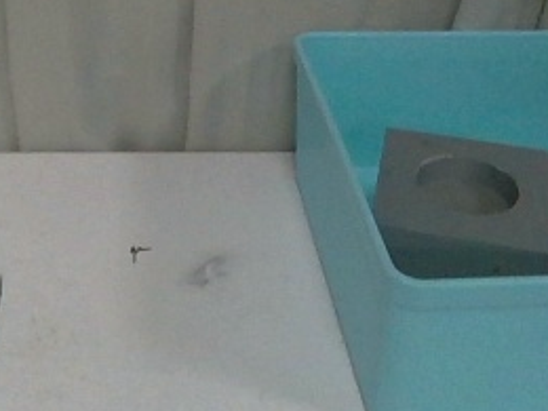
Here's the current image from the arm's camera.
In camera coordinates, the spot at (x=449, y=26) has a depth of 56.0 centimeters.
Comparing how far the spot at (x=542, y=127) and the spot at (x=114, y=253) are from the camera, the farther is the spot at (x=542, y=127).
Depth comparison of the spot at (x=38, y=171) and the spot at (x=393, y=327): the farther is the spot at (x=38, y=171).
The spot at (x=546, y=226) appears at a camera distance of 41.4 centimeters.
From where the picture was taken, the spot at (x=416, y=384) is about 39.0 centimeters away.
As the crow flies, the spot at (x=416, y=384) to the spot at (x=38, y=171) is 30.0 centimeters.
A straight line from the spot at (x=542, y=127) to the spot at (x=114, y=253) would be 30.5 centimeters long.
